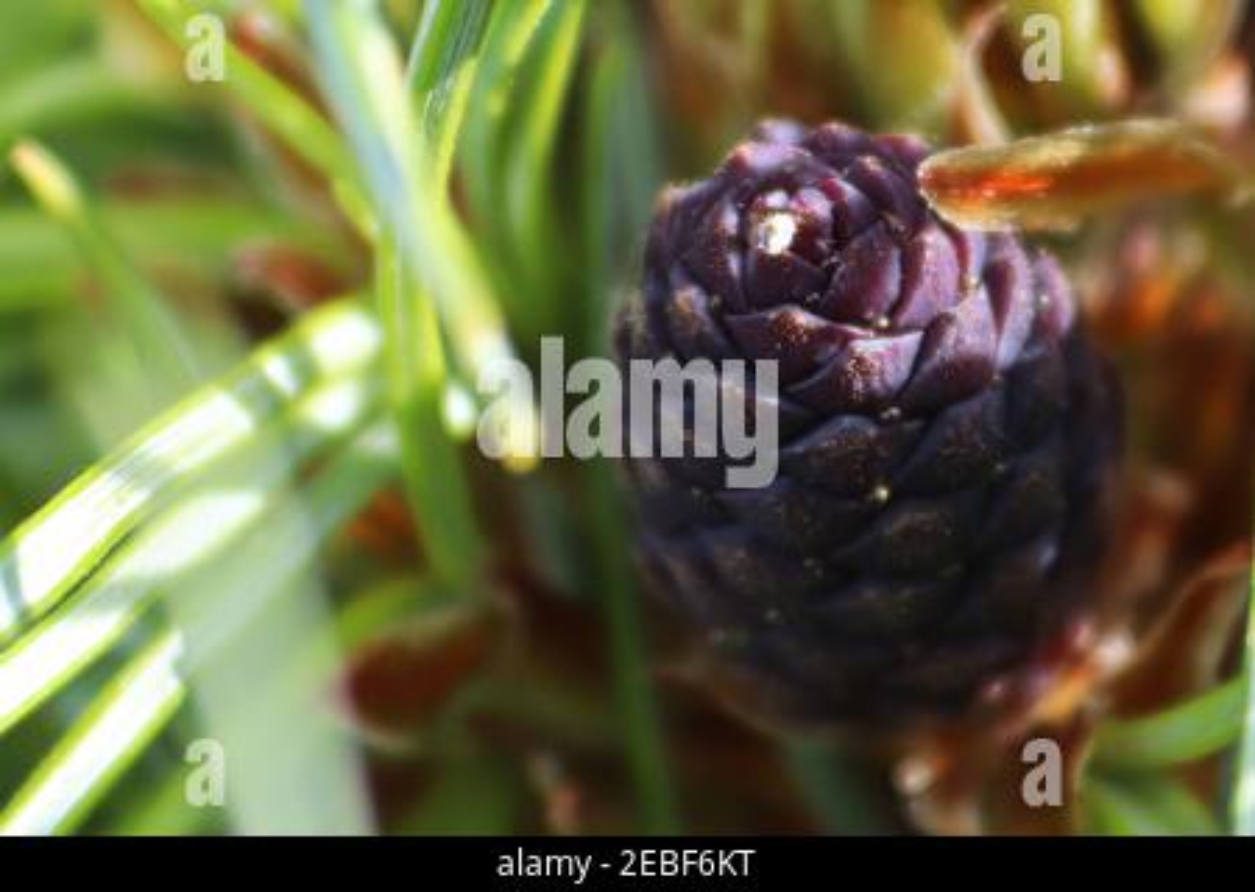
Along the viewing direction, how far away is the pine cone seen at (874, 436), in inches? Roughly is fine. Somewhere near 4 in.
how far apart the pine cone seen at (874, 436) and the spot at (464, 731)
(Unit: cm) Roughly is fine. It's about 3 cm.
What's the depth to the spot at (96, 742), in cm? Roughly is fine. Close to 10 cm.
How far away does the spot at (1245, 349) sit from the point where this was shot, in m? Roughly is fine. About 0.11 m.
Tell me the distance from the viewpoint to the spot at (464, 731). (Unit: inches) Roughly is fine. Estimated at 5 in.
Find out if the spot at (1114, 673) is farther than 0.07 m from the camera yes
